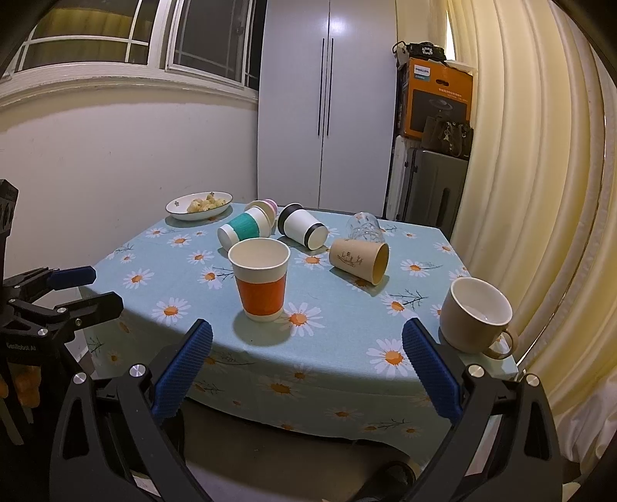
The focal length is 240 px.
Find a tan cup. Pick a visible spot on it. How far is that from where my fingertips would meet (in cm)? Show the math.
Where the fingertips would meet: pixel (307, 322), depth ≈ 12.9 cm
Tan cup: pixel (363, 258), depth ≈ 35.7 cm
Ahead = object depth - fingertip depth = 35.7 - 12.9 = 22.8 cm
Right of the fingertips ≈ 8.6 cm
Down from the fingertips ≈ -3.3 cm
Total distance = √(ahead² + right² + down²) = √(22.8² + 8.6² + (-3.3)²) = 24.6 cm
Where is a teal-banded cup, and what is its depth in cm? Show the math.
Position in the image: (251, 224)
Edges: (217, 236), (268, 219)
Size in the image = √((268 - 217)² + (236 - 219)²) = 54 px
Physical size ≈ 10.6 cm
Depth = focal length × physical size / size in the image = 240 × 10.6 / 54 = 47.1 cm
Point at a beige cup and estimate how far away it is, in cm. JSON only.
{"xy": [476, 330], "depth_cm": 21.0}
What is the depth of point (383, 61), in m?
1.173
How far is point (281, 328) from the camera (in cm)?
29.1
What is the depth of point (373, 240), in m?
0.406
